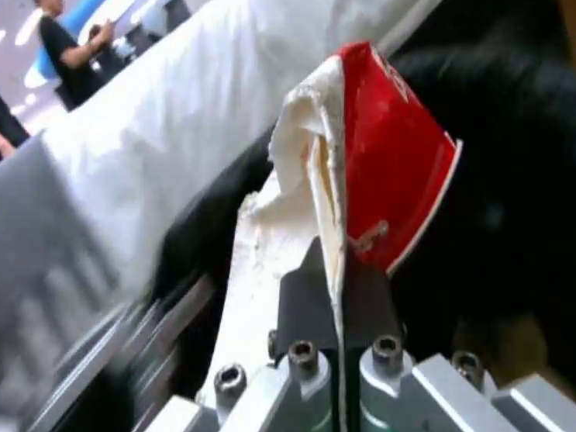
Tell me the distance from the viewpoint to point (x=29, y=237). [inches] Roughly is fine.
Approximately 22 inches.
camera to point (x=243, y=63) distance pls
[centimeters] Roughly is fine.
Approximately 65 centimeters.
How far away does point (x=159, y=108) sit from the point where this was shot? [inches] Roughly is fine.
Approximately 24 inches.
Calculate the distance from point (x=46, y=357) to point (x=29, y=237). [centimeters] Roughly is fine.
Approximately 13 centimeters.
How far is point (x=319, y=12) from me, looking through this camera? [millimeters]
Approximately 692 millimeters.
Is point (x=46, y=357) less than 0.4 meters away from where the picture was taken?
No.
